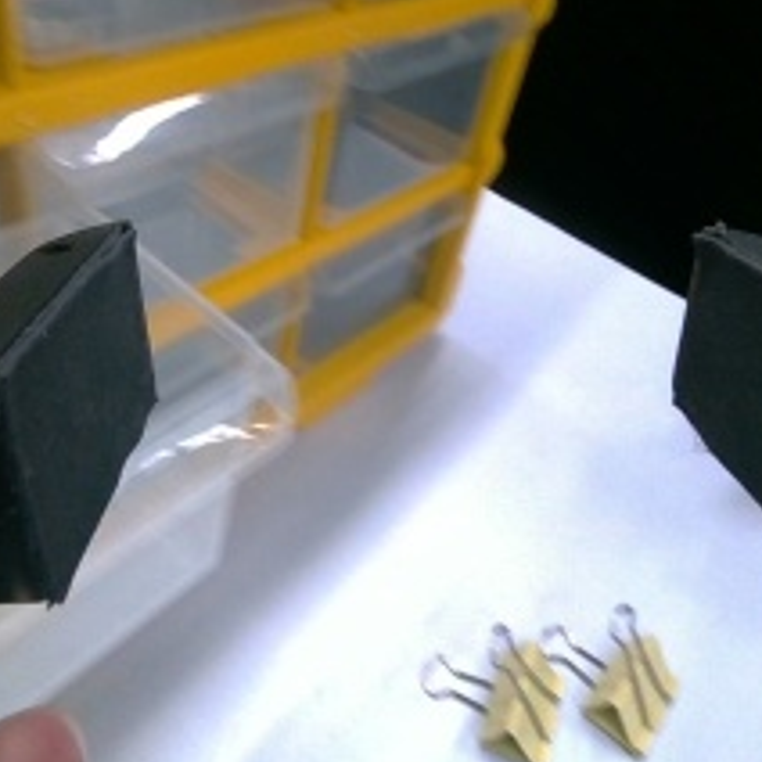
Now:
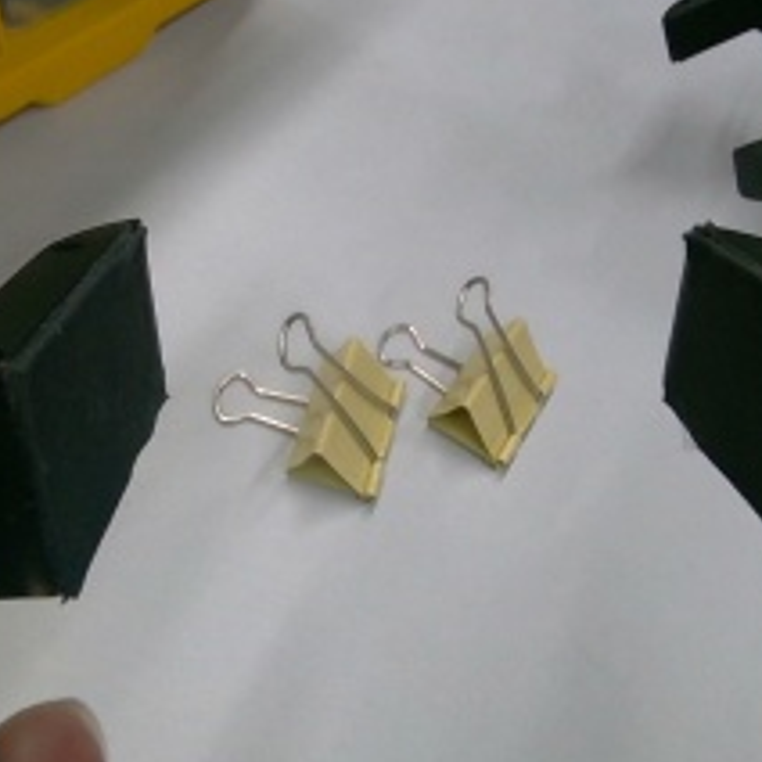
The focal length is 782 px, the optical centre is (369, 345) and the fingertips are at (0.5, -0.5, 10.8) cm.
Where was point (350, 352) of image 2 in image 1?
[530, 653]
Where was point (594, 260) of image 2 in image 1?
[707, 580]
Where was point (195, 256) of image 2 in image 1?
[405, 558]
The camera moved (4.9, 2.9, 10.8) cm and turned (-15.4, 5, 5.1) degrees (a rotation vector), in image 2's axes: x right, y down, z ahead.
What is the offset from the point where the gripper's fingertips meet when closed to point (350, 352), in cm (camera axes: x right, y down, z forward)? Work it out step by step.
Same point in image 1: (530, 653)
Lens distortion: small
Corrected for the turn = (530, 653) rotated by (15.4, -5, -5.1) degrees = (468, 415)
Shift in x = 468 - 350 = 118 px
Pixels from centre = 468 - 369 = 99 px
Depth = (focal length * move right - pixels from centre * move ahead) / shift = (782 * 4.9 - 99 * 10.8) / 118 = (3831.8 - 1069.2) / 118 = 2762.6 / 118 = 23.4 cm
Right of the camera = (x - centre x) * depth / focal length = (350 - 369) * 23.4 / 782 = -0.6 cm
Down from the camera = (y - centre y) * depth / focal length = (352 - 345) * 23.4 / 782 = 0.2 cm
Offset = (right, down, depth) - fingertips = (-0.6, 0.2, 23.4) - (0.5, -0.5, 10.8) = (-1.1, 0.7, 12.6) cm
Between the fingers? no
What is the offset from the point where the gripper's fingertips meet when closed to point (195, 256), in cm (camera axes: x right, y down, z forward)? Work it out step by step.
Same point in image 1: (405, 558)
Lens distortion: small
Corrected for the turn = (405, 558) rotated by (15.4, -5, -5.1) degrees = (345, 342)
Shift in x = 345 - 195 = 150 px
Pixels from centre = 345 - 369 = -24 px
Depth = (focal length * move right - pixels from centre * move ahead) / shift = (782 * 4.9 - (-24) * 10.8) / 150 = (3831.8 - (-259.2)) / 150 = 4091 / 150 = 27.3 cm
Right of the camera = (x - centre x) * depth / focal length = (195 - 369) * 27.3 / 782 = -6.1 cm
Down from the camera = (y - centre y) * depth / focal length = (256 - 345) * 27.3 / 782 = -3.1 cm
Offset = (right, down, depth) - fingertips = (-6.1, -3.1, 27.3) - (0.5, -0.5, 10.8) = (-6.6, -2.6, 16.5) cm
Between the fingers? no
